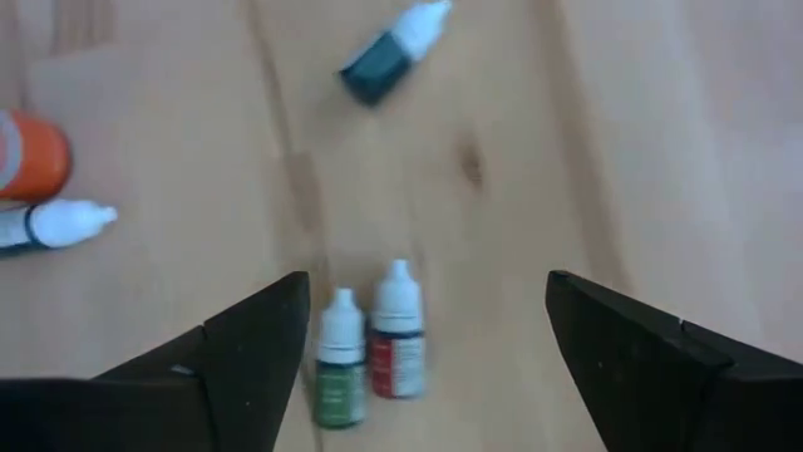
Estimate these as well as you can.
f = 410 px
1. Rotating the picture 90 degrees counterclockwise, which would sit farther right, the cap at (341, 340) or the small bottle at (380, 64)? Answer in JSON.
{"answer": "the cap"}
2. Turn the photo upside down with a half-turn. Is the white-tipped bottle at (57, 224) then to the left or right of the small bottle at (380, 64)? Answer in JSON.
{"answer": "right"}
3. If you widened the canvas to add room next to the cap at (341, 340) on the side away from the white-tipped bottle at (57, 224), which edge would you extend, right or left? Answer in JSON.
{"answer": "right"}
